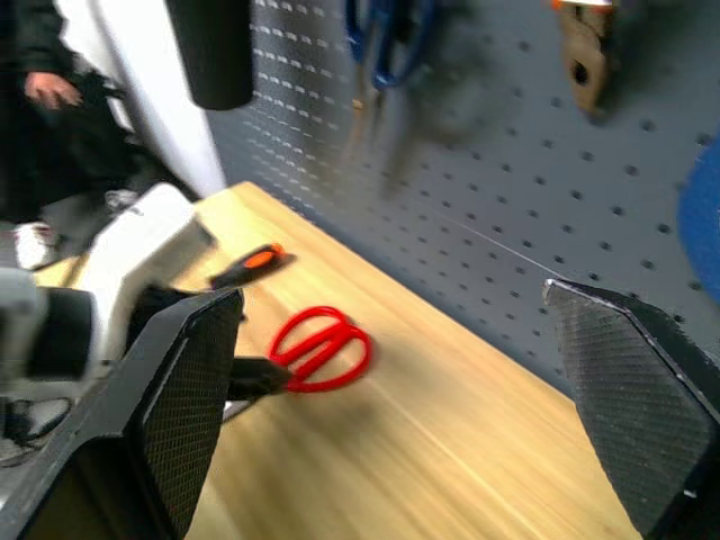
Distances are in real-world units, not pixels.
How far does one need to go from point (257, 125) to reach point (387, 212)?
24.7cm

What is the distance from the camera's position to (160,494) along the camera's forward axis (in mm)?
63

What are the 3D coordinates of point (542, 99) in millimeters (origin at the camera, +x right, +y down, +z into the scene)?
(104, -93, 240)

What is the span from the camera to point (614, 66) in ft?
0.668

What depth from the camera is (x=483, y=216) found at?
1.063 ft

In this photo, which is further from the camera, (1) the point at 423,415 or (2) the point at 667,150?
(1) the point at 423,415

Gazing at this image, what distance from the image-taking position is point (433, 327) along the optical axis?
40.4cm

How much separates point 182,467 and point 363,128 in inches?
13.81

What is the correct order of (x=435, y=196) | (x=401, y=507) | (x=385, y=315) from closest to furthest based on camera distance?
(x=401, y=507), (x=435, y=196), (x=385, y=315)

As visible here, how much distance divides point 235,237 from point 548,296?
0.474 meters

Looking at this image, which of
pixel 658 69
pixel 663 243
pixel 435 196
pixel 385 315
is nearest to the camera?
pixel 658 69

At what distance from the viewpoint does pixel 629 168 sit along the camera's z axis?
22.4cm

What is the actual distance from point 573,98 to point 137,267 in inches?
9.46

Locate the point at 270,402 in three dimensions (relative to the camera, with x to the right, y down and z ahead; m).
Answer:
(-0.066, 0.106, 0.357)

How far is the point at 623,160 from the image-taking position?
0.223 meters

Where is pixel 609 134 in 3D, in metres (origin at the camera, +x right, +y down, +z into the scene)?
(0.130, -0.069, 0.222)

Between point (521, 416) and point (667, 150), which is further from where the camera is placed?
point (521, 416)

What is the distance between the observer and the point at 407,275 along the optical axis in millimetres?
451

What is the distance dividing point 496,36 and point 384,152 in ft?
0.486

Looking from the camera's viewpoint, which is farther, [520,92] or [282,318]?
[282,318]

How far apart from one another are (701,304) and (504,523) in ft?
0.563

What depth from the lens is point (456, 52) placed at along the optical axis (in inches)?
10.54

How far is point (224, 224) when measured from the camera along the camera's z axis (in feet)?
1.840
